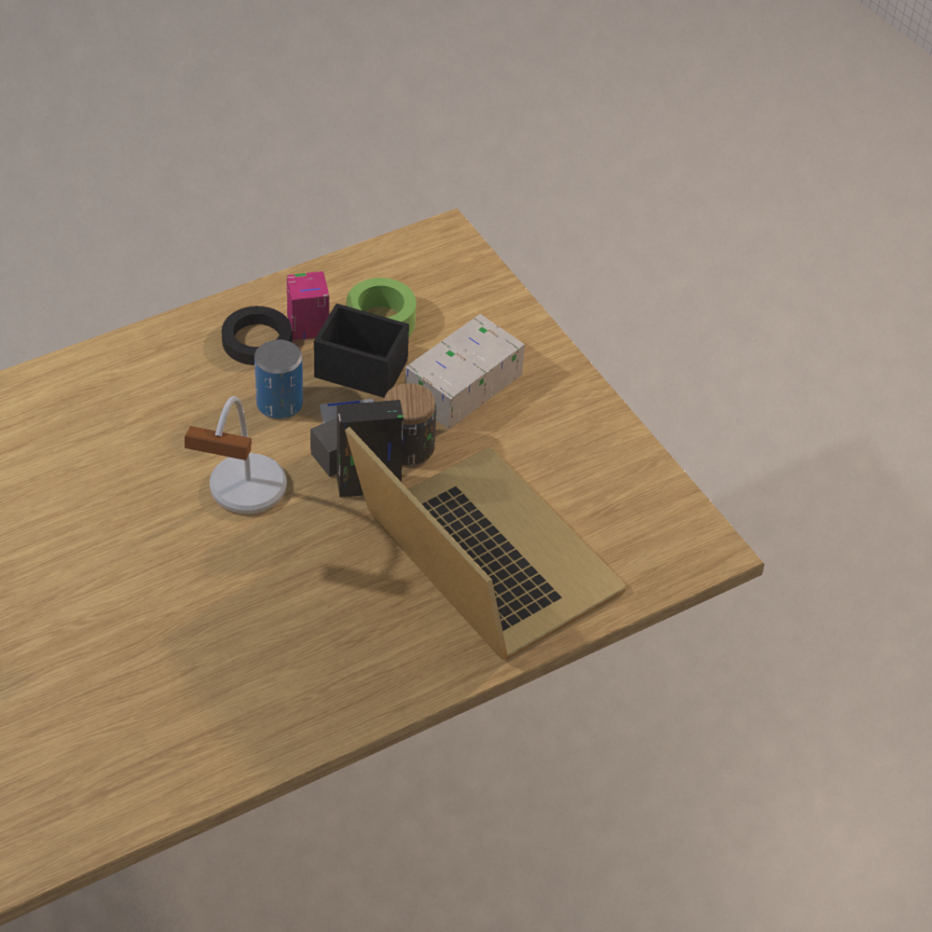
<question>Give me the depth of the surface at (291,323).
[1] 1.01 m
[2] 3.40 m
[3] 6.25 m
[4] 1.85 m</question>
<answer>2</answer>
<question>Give me the depth of the surface at (284,375).
[1] 11.85 m
[2] 6.17 m
[3] 3.22 m</question>
<answer>3</answer>
<question>Give me the depth of the can at (279,378).
[1] 6.60 m
[2] 3.22 m
[3] 2.25 m
[4] 4.61 m</question>
<answer>2</answer>
<question>Give me the depth of the box at (468,368).
[1] 1.58 m
[2] 3.29 m</question>
<answer>2</answer>
<question>Give me the depth of the bin at (361,350).
[1] 3.40 m
[2] 2.33 m</question>
<answer>1</answer>
<question>Give me the depth of the surface at (320,368).
[1] 5.27 m
[2] 3.34 m</question>
<answer>2</answer>
